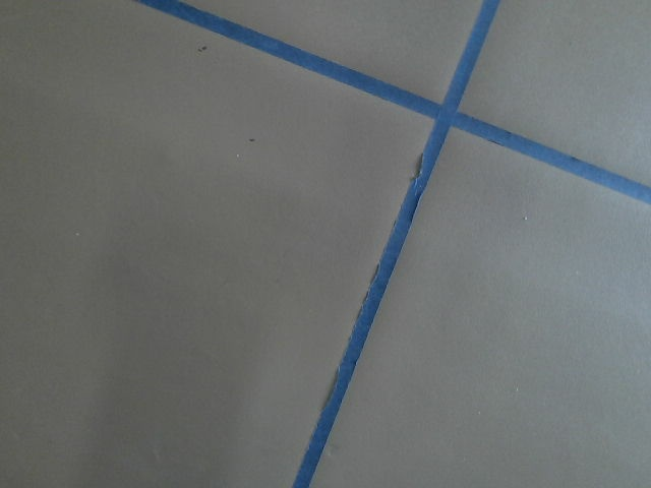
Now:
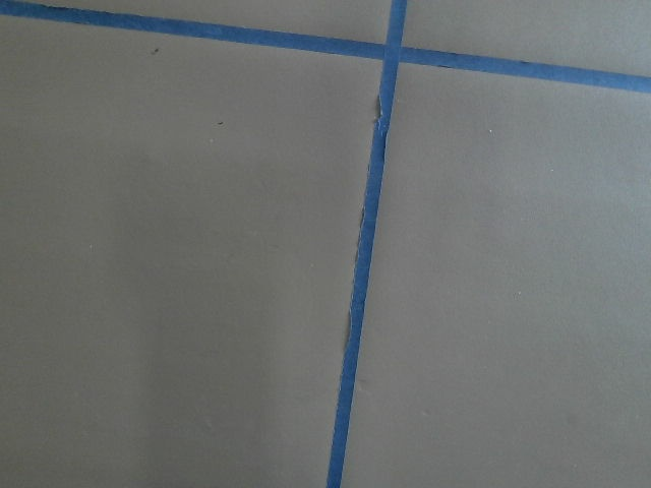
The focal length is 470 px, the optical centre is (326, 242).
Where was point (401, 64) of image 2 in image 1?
[452, 129]
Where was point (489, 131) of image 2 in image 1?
[524, 218]
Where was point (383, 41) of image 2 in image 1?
[440, 101]
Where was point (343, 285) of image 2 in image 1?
[338, 339]
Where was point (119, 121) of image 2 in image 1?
[145, 111]
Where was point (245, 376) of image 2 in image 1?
[210, 413]
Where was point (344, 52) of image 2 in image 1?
[398, 101]
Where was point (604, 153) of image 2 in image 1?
[632, 268]
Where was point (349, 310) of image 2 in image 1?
[338, 368]
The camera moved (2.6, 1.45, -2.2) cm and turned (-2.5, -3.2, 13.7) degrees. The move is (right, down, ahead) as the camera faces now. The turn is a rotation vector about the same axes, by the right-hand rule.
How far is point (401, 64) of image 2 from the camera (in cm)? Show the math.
In image 1: (452, 129)
Lens distortion: small
With the camera's turn undone = (452, 129) rotated by (2.5, 3.2, -13.7) degrees = (448, 75)
Parallax in x = 448 − 401 = 47 px
Pixels from centre = 448 − 326 = 122 px
Depth = (focal length × move right − pixels from centre × move ahead) / parallax = (470 × 2.6 − 122 × (-2.2)) / 47 = (1222 − (-268.4)) / 47 = 1490.4 / 47 = 31.7 cm
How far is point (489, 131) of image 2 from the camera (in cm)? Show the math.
In image 1: (524, 218)
Lens distortion: small
With the camera's turn undone = (524, 218) rotated by (2.5, 3.2, -13.7) degrees = (542, 146)
Parallax in x = 542 − 489 = 53 px
Pixels from centre = 542 − 326 = 216 px
Depth = (focal length × move right − pixels from centre × move ahead) / parallax = (470 × 2.6 − 216 × (-2.2)) / 53 = (1222 − (-475.2)) / 53 = 1697.2 / 53 = 32.0 cm
